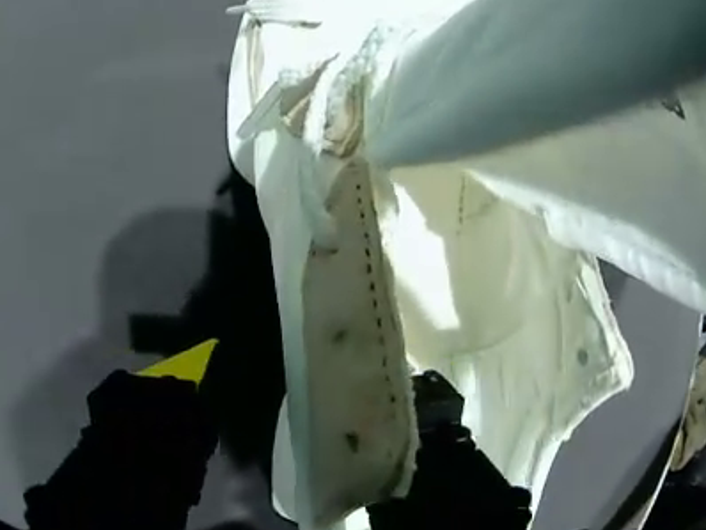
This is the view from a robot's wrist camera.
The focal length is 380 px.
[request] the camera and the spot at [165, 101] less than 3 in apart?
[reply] no
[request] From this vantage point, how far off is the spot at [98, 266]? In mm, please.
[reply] 137 mm
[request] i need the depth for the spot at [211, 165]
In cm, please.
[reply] 14.7 cm
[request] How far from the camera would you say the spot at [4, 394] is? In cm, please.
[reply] 12.4 cm
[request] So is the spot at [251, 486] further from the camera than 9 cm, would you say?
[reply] yes
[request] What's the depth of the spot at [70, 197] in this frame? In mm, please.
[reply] 131 mm
